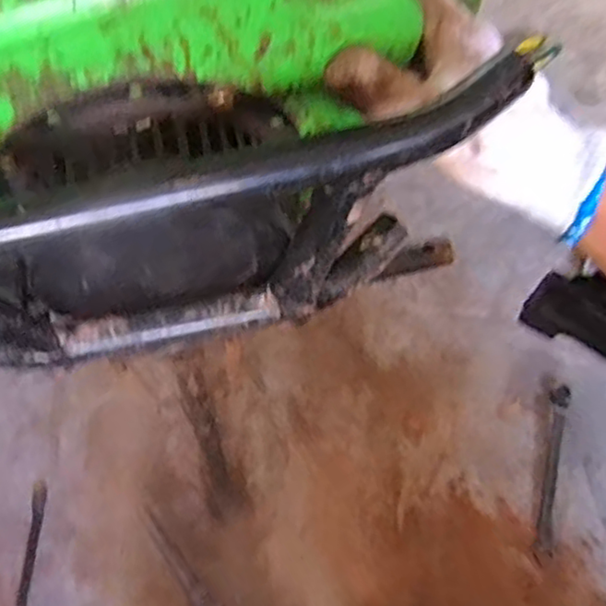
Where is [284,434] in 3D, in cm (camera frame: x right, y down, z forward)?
(-2.4, 15.1, 78.1)

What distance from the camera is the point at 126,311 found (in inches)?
13.87

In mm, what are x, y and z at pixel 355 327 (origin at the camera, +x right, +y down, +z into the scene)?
(65, 30, 873)

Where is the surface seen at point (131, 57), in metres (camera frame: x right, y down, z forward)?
(-0.075, -0.107, 0.274)

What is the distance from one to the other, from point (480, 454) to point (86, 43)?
0.67m

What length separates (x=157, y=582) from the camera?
2.300 ft

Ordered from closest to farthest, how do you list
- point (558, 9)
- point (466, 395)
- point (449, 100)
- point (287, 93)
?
point (449, 100)
point (287, 93)
point (466, 395)
point (558, 9)

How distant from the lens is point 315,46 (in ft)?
0.97

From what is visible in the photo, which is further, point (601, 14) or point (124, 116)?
point (601, 14)

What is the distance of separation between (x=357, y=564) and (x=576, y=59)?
867 millimetres

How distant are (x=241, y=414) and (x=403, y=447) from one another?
19.1 cm

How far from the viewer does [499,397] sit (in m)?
0.83

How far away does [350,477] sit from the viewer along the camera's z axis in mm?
767

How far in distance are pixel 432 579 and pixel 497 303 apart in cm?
34.1

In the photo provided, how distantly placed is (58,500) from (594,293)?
609mm

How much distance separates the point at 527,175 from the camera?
13.17 inches

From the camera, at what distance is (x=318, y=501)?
2.473ft

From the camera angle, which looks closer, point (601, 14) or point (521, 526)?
point (521, 526)

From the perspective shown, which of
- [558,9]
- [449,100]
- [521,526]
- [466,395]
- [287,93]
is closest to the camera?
[449,100]

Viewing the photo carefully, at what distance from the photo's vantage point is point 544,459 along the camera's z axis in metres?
0.80

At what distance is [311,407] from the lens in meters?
0.81

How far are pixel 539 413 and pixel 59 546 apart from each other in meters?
0.57

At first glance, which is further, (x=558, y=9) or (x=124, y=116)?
(x=558, y=9)
